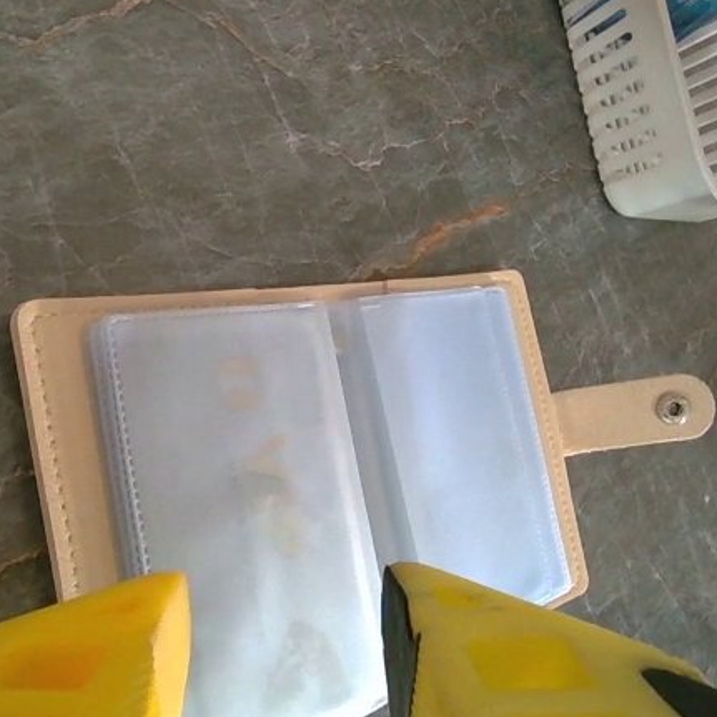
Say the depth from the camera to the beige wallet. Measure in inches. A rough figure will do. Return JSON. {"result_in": 8}
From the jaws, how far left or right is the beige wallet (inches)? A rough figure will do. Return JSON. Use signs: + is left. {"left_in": -5}
